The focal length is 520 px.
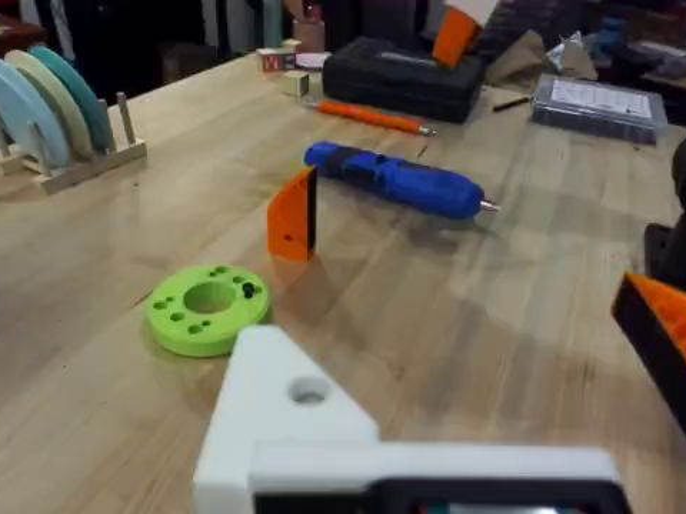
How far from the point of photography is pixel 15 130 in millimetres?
544

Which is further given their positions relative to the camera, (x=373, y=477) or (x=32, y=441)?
(x=32, y=441)

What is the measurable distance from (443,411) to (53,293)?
0.31 meters

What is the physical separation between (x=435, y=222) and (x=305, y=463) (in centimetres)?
46.1

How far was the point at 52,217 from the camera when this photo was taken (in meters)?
0.51

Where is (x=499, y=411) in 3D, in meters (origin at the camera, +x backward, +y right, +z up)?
(-0.346, 0.106, -0.105)

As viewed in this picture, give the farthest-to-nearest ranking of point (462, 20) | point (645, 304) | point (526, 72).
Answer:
1. point (526, 72)
2. point (462, 20)
3. point (645, 304)

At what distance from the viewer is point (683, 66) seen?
1.23 m

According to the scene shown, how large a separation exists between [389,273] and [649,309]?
11.94 inches

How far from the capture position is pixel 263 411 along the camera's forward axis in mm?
124

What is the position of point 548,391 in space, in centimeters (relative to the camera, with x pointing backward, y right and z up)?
(-36.2, 14.7, -9.7)

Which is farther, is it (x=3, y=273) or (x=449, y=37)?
(x=3, y=273)

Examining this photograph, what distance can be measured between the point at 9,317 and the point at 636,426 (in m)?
0.45

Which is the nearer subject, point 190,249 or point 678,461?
point 678,461

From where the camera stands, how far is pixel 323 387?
0.13 meters

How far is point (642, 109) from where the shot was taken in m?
0.80

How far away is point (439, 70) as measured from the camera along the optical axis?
78.4cm

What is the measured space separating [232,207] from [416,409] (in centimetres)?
29.7

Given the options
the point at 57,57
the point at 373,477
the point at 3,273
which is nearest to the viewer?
the point at 373,477

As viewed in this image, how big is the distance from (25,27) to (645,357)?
1.69m

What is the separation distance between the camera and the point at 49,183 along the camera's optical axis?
53.9cm

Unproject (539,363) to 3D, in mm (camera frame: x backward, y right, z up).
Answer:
(-384, 149, -81)

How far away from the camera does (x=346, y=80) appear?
31.10 inches
